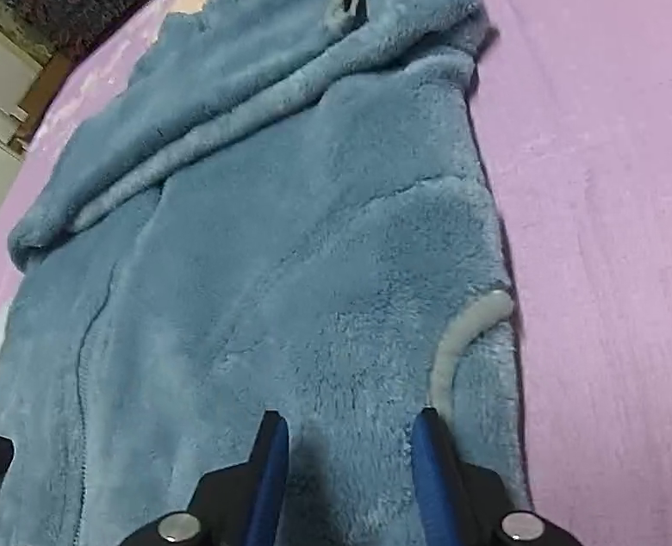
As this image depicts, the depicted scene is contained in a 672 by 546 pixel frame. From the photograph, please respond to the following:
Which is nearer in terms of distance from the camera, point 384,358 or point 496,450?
point 496,450

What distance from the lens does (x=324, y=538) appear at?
0.368 feet

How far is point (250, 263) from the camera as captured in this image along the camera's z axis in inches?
7.21

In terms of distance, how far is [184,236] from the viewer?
0.220 meters

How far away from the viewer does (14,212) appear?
56.6cm

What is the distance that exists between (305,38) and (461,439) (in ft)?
0.644

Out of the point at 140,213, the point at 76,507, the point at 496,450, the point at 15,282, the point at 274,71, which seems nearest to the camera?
the point at 496,450

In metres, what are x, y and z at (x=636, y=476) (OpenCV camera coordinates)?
(0.065, 0.043, 0.095)

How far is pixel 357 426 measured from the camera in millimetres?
123

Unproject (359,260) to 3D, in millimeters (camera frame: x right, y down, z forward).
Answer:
(7, -4, 149)

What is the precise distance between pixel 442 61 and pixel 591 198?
0.262ft

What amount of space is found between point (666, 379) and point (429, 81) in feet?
0.415

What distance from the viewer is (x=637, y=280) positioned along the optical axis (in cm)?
11.8

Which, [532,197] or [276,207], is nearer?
[532,197]

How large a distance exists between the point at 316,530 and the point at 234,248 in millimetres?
111

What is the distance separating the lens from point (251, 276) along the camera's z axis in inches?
7.00

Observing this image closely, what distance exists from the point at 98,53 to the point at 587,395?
0.811 metres

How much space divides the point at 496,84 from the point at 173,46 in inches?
11.92

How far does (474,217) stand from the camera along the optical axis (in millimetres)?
139

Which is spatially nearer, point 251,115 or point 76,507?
point 76,507

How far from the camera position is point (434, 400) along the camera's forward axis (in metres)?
0.117

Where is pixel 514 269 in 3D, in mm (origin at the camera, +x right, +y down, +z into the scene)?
(49, -1, 140)

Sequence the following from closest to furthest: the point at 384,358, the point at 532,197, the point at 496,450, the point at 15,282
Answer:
the point at 496,450 < the point at 384,358 < the point at 532,197 < the point at 15,282
